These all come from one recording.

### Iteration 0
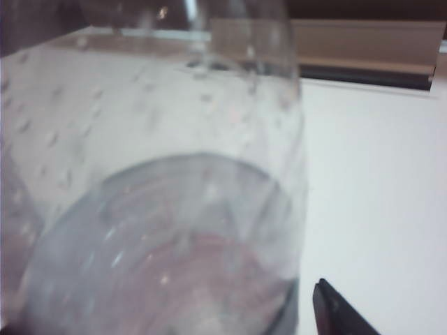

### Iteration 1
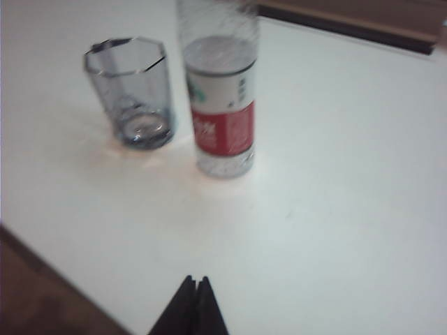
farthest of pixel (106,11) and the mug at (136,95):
pixel (106,11)

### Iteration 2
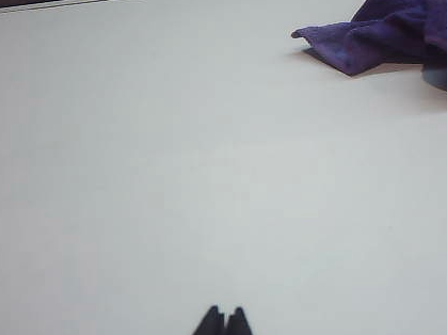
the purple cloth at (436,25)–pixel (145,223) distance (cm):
24.3
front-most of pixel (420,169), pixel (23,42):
pixel (420,169)
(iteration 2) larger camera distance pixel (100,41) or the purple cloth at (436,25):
pixel (100,41)
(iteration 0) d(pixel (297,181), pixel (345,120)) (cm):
11.4
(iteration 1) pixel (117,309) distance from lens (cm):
23.8
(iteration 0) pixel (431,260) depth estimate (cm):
20.2
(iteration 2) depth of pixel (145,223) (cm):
29.8
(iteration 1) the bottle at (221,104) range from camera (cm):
25.7
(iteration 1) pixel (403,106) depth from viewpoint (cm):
40.6
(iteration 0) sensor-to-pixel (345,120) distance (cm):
34.8
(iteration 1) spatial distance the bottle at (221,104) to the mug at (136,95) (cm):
9.8
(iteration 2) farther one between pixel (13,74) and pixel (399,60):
pixel (13,74)
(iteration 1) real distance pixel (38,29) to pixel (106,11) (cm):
13.2
